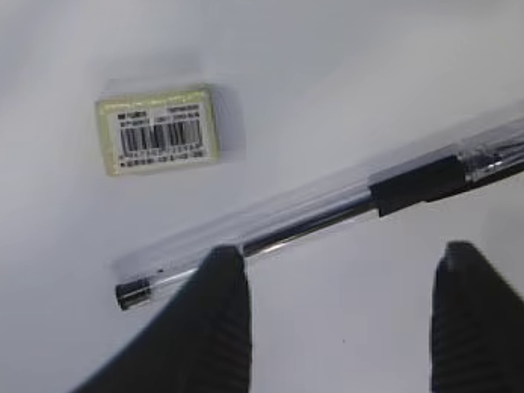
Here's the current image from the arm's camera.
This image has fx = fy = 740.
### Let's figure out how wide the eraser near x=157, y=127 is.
Best guess: 22 millimeters.

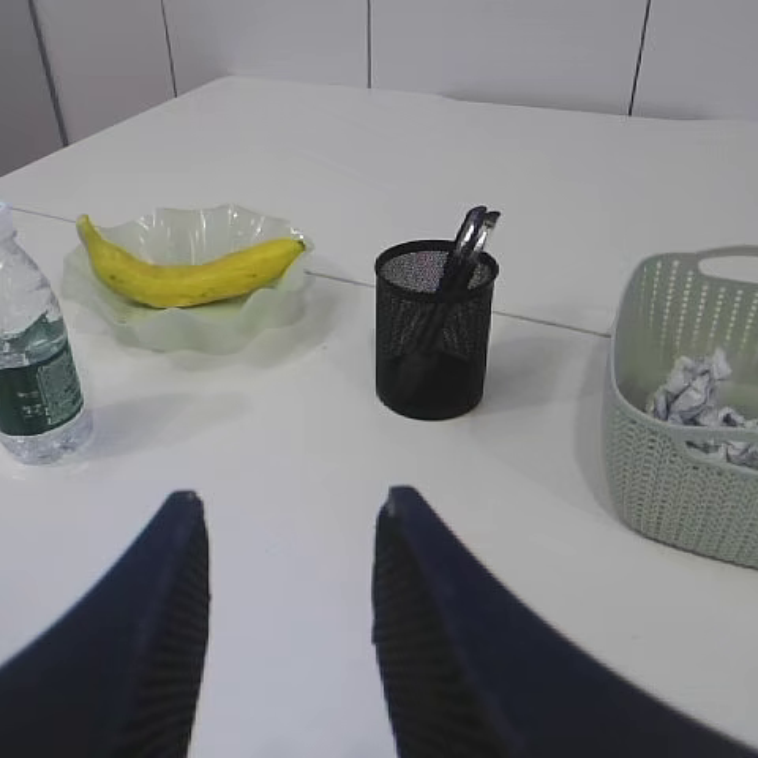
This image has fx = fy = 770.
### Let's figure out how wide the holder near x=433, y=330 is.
Best guess: 75 millimeters.

